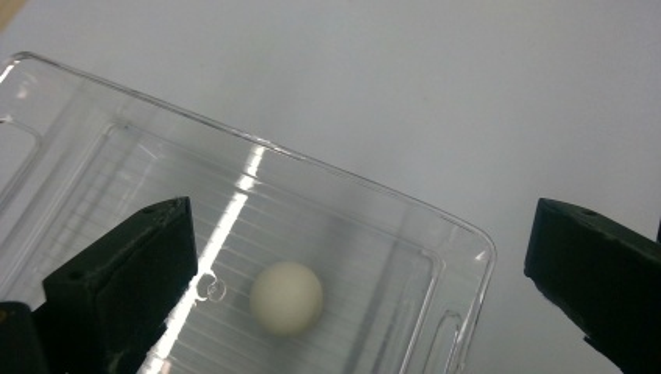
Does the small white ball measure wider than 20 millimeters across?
yes
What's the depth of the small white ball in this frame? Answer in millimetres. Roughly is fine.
around 191 millimeters
